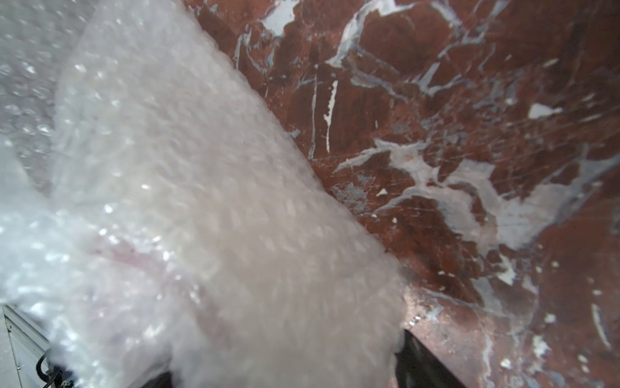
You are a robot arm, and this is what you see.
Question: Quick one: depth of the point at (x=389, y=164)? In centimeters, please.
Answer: 11.6 cm

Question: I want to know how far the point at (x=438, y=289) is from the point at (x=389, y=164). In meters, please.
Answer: 0.059 m

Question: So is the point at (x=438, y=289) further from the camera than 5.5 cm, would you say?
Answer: Yes

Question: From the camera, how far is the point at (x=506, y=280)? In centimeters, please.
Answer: 10.5 cm

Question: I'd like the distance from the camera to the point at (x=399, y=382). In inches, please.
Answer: 3.5 in

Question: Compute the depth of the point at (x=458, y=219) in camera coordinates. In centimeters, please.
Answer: 10.8 cm

